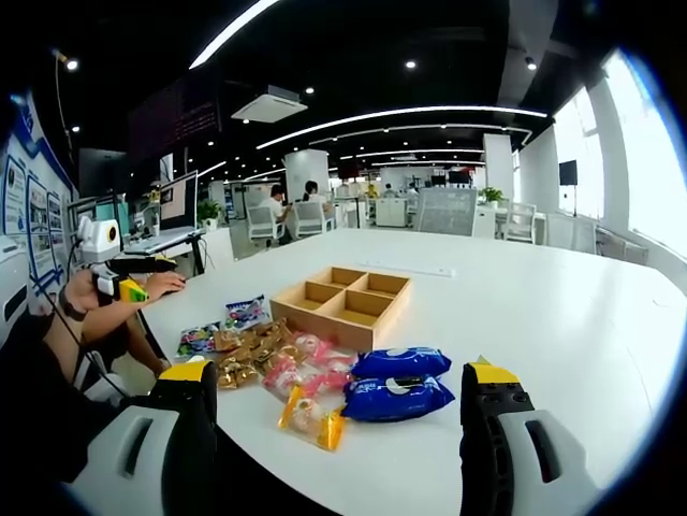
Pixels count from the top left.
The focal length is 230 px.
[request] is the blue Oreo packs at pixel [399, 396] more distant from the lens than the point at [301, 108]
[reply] No.
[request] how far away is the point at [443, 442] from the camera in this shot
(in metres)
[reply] The camera is 0.151 m from the point at [443, 442].
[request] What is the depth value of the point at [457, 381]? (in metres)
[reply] Estimated at 0.227 m.
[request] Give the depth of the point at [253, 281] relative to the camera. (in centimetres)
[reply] Looks like 61.2 cm.
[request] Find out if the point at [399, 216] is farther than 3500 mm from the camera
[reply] Yes.
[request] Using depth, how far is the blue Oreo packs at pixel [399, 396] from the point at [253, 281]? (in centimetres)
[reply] Close to 52.8 cm.
